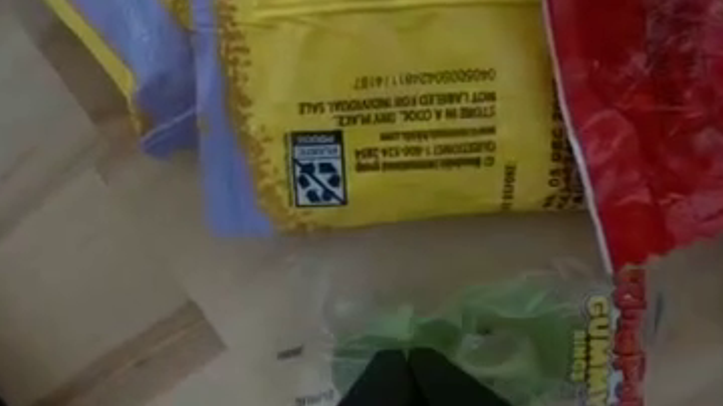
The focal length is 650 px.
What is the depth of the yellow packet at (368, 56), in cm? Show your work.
Real size ≈ 5.4 cm
Opposite edges: (199, 68), (545, 44)
Size in pixels = √((545 − 199)² + (68 − 44)²) = 347 px
Depth = focal length × real size / size in pixels = 650 × 5.4 / 347 = 10.1 cm
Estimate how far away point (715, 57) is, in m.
0.091
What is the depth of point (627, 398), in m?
0.117
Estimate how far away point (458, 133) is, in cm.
10.2
